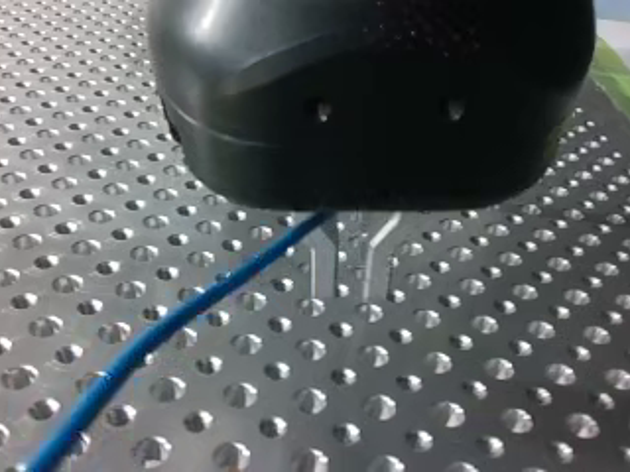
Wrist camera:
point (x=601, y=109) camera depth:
39.4 centimetres
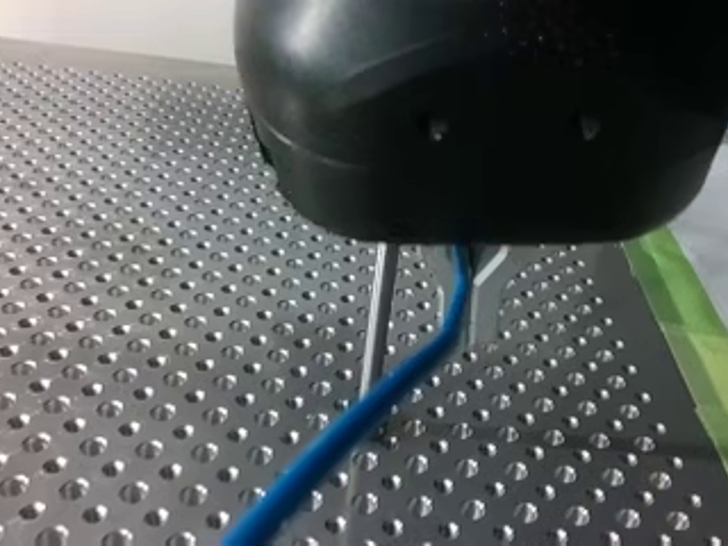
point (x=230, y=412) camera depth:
28.2 centimetres
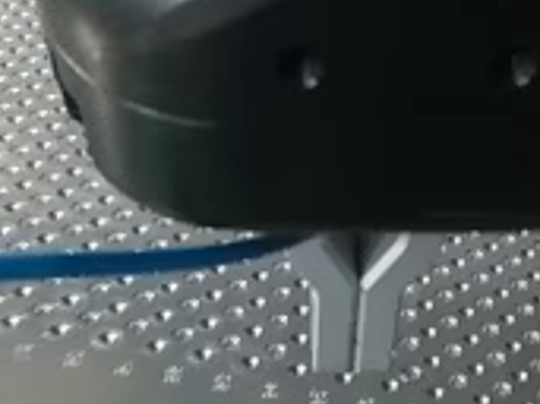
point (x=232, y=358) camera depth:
39.4 centimetres
